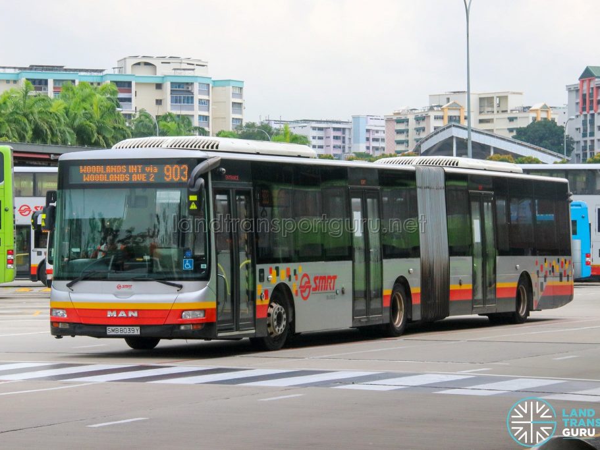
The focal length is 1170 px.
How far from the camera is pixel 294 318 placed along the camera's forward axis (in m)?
19.1

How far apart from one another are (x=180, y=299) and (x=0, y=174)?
20.5m

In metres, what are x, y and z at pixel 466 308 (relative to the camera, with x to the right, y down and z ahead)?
(3.47, 1.73, 24.31)

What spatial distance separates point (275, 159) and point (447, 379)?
5.79 m

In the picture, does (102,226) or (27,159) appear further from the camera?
(27,159)

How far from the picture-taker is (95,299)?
56.4 ft

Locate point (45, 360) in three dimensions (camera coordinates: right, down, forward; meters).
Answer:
(-3.82, 2.03, 17.50)

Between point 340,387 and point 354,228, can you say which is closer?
point 340,387

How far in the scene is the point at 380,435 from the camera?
33.8 ft

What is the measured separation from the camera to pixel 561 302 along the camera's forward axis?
2824 centimetres

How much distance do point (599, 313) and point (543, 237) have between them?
4027 millimetres

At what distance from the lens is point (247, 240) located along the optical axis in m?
18.0

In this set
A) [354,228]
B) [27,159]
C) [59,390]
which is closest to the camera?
[59,390]

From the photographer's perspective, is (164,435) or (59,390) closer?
(164,435)

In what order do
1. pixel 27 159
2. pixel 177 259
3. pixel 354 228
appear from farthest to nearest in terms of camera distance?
pixel 27 159
pixel 354 228
pixel 177 259

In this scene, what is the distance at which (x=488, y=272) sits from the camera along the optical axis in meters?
25.2

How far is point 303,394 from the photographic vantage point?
13094 millimetres

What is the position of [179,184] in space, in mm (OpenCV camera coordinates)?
(-1776, -602, 17187)

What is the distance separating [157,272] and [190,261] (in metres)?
0.51

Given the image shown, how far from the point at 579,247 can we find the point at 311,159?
30.3 m

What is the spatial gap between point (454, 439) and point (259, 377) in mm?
4982

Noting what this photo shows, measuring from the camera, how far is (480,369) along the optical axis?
15.9m

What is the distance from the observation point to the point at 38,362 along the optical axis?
17046 millimetres
